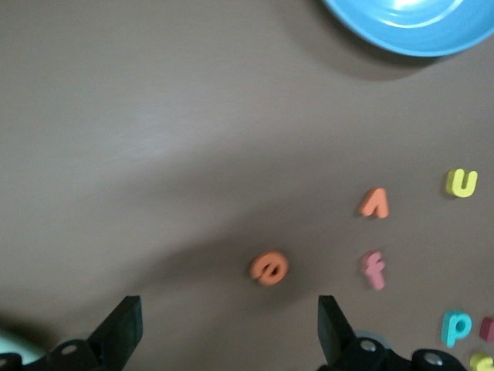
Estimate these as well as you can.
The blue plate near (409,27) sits 24.2 centimeters from the camera.
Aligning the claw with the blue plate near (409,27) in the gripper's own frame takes 14.1 centimeters to the right and 18.6 centimeters up.
